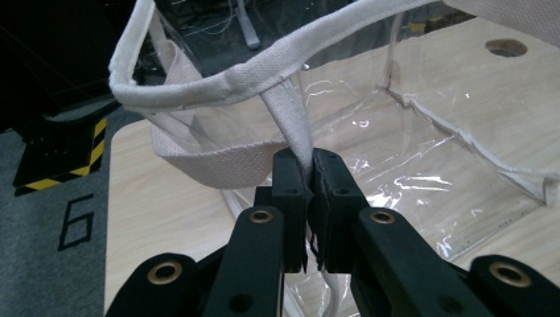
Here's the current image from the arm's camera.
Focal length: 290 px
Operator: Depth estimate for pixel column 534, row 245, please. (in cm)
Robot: 23.4 centimetres.
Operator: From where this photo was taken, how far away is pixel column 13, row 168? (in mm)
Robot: 1276 millimetres.
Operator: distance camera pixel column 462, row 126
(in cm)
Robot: 32.2 centimetres.
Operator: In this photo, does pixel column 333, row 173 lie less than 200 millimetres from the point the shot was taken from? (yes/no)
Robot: Yes.
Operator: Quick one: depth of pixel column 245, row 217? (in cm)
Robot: 7.3 centimetres.
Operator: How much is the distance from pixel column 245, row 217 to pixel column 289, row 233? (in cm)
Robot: 1.6 centimetres.
